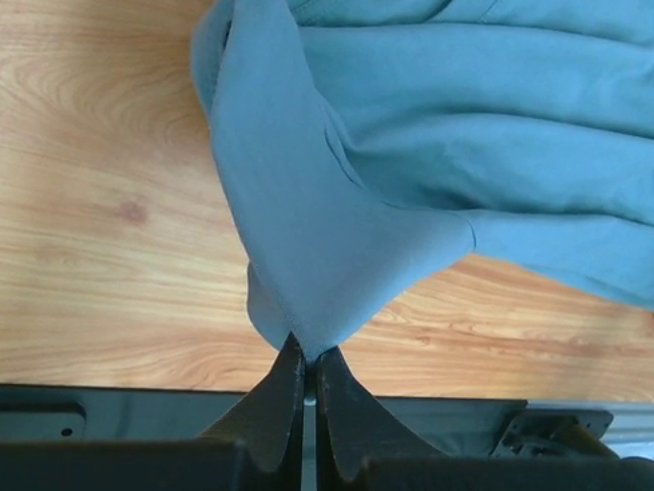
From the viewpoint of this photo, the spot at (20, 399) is 30 centimetres away.
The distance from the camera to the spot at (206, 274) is 32 centimetres.
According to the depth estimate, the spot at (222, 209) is 31 centimetres from the camera.
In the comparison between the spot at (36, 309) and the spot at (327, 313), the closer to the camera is the spot at (327, 313).
